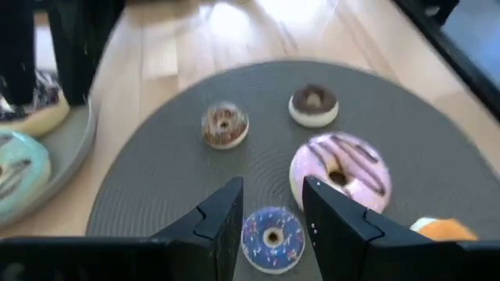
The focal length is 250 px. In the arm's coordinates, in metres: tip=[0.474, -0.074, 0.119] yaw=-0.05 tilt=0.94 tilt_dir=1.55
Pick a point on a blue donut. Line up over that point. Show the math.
Blue donut: pixel (273, 237)
Where the gripper would land: (272, 240)
Error right in the picture ≈ 0.001 m
Error up in the picture ≈ 0.002 m
Picture right, in the arm's axes = (cos(yaw), sin(yaw)) = (cos(-0.05), sin(-0.05)) = (0.999, -0.050)
Picture up, in the arm's axes = (-sin(yaw), cos(yaw)) = (0.050, 0.999)
Move = error right × picture right + error up × picture up = 0.001 × (0.999, -0.050) + 0.002 × (0.050, 0.999) = (0.001, 0.002) m
Goal = tip + move = (0.474, -0.074) + (0.001, 0.002) = (0.475, -0.072) m
Length of the move = √(0.001² + 0.002²) = 0.002 m
Lined up before the move (within 0.02 m)? 0.002 < 0.02, so yes
